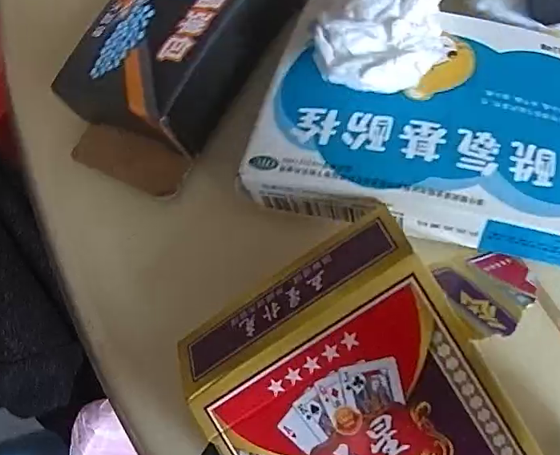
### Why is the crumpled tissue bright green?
The crumpled tissue is actually white, not green.

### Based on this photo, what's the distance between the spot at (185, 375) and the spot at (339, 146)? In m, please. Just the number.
0.062

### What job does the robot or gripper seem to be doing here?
Possibly clearing litter off a table

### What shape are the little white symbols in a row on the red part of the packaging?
They are five-pointed stars.

